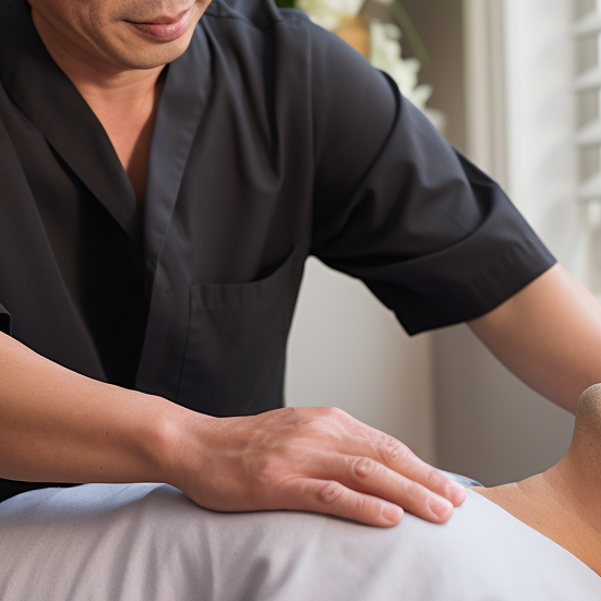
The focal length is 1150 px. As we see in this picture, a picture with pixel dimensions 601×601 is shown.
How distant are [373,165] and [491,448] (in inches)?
46.2

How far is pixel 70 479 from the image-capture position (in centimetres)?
111

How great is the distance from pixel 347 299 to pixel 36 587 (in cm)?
141

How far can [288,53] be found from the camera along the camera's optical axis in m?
1.50

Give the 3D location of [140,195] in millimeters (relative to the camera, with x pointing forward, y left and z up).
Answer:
(1442, 198, 130)

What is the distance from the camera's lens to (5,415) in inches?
44.0

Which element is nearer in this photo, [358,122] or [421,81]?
[358,122]

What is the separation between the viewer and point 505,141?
94.0 inches

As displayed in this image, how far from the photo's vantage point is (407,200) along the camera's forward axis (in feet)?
4.89

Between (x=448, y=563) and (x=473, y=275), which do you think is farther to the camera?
(x=473, y=275)

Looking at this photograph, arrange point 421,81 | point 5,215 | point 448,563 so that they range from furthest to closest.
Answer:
point 421,81 > point 5,215 > point 448,563

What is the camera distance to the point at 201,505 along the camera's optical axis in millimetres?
1111

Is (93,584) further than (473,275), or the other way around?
(473,275)

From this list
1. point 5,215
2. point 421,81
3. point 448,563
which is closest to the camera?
point 448,563

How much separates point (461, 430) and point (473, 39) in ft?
2.84

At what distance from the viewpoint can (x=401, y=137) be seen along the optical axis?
1503mm

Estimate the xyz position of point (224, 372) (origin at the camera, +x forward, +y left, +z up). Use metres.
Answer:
(1.51, 0.10, -0.09)

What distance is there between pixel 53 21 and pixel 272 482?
653 mm

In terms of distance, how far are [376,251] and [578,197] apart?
3.52ft

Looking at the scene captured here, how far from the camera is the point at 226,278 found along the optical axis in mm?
1481

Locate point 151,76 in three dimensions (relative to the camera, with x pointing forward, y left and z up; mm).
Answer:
(1448, 186, 280)

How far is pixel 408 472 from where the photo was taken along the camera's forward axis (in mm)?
1055

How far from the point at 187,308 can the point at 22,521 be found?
34 cm
